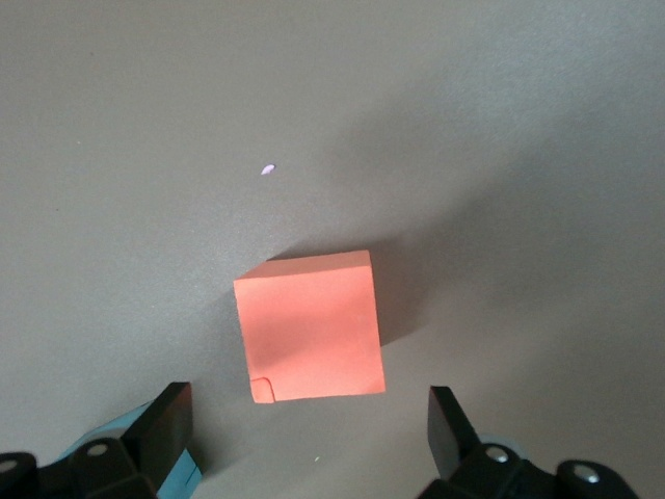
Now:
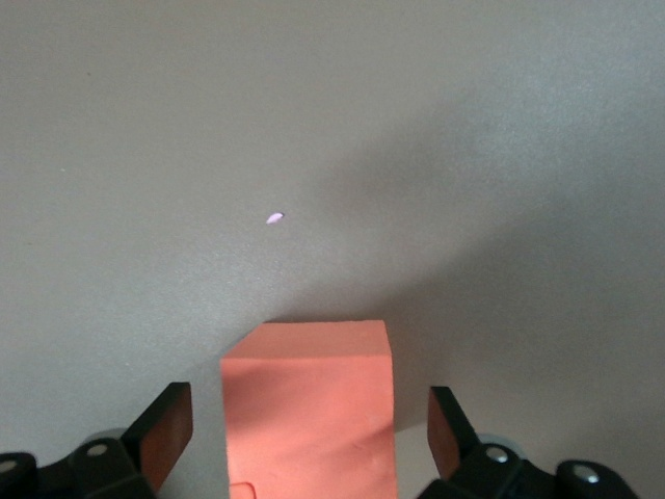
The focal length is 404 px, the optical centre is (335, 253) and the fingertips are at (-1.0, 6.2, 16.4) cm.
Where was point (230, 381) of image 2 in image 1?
[243, 297]
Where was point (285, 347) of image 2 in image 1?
[285, 271]
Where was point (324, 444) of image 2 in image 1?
[322, 340]
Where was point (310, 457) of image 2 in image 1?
[311, 352]
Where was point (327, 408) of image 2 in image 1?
[322, 312]
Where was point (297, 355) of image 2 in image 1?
[296, 272]
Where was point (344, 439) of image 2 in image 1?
[337, 334]
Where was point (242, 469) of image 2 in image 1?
[259, 368]
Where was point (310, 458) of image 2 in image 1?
[311, 353]
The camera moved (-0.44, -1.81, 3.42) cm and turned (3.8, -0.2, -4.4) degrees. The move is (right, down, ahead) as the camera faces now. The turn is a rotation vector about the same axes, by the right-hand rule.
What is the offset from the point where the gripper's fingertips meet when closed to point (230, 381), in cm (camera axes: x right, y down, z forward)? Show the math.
Same point in image 1: (243, 297)
Lens distortion: small
Without the rotation = (243, 297) rotated by (-3.8, 0.2, 4.4) degrees = (240, 317)
Disparity in y = 317 - 381 = -64 px
Pixels from centre = 317 - 253 = 64 px
Depth = (focal length · move down - pixels from centre · move ahead) / disparity = (404 · (-1.81) - 64 · 3.42) / (-64) = (-731.24 - 218.88) / (-64) = -950.12 / (-64) = 14.8 cm
Right of the camera = (x - centre x) · depth / focal length = (230 - 335) · 14.8 / 404 = -3.8 cm
Down from the camera = (y - centre y) · depth / focal length = (381 - 253) · 14.8 / 404 = 4.7 cm
From the fingertips = (right, down, depth) - fingertips = (-3.8, 4.7, 14.8) - (-1.0, 6.2, 16.4) = (-2.8, -1.5, -1.6) cm
Between the fingers? maybe
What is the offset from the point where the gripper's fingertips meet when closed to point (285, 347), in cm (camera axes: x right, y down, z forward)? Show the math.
Same point in image 1: (285, 271)
Lens distortion: small
Without the rotation = (285, 271) rotated by (-3.8, 0.2, 4.4) degrees = (284, 294)
Disparity in y = 294 - 347 = -53 px
Pixels from centre = 294 - 253 = 41 px
Depth = (focal length · move down - pixels from centre · move ahead) / disparity = (404 · (-1.81) - 41 · 3.42) / (-53) = (-731.24 - 140.22) / (-53) = -871.46 / (-53) = 16.4 cm
Right of the camera = (x - centre x) · depth / focal length = (285 - 335) · 16.4 / 404 = -2.0 cm
Down from the camera = (y - centre y) · depth / focal length = (347 - 253) · 16.4 / 404 = 3.8 cm
From the fingertips = (right, down, depth) - fingertips = (-2.0, 3.8, 16.4) - (-1.0, 6.2, 16.4) = (-1.0, -2.4, 0.0) cm
Between the fingers? no
